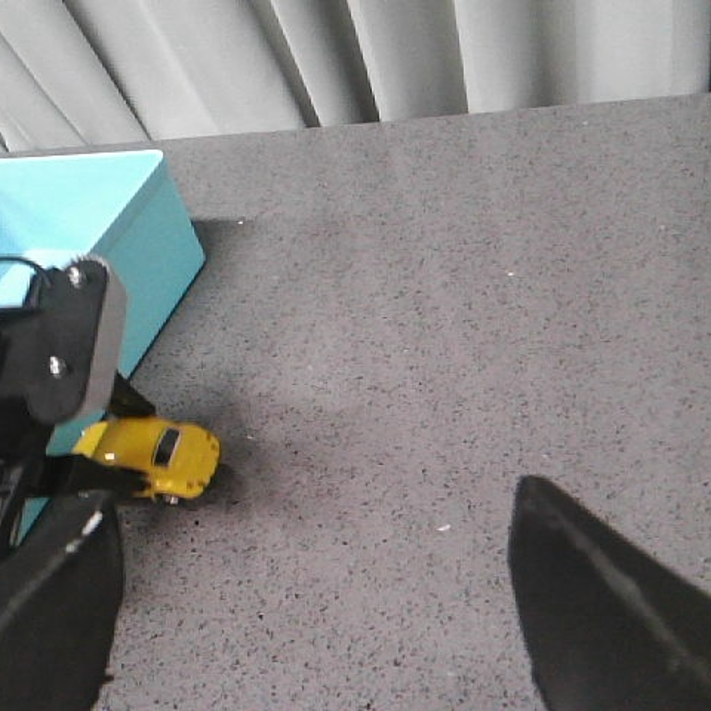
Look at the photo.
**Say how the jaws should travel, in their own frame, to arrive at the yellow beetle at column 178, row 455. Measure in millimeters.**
Left: 82 mm, down: 142 mm and forward: 275 mm

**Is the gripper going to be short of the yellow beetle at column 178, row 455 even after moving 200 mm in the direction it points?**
Yes

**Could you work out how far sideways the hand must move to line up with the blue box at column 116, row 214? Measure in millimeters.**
Left: 143 mm

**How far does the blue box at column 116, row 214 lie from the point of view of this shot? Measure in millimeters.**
514 mm

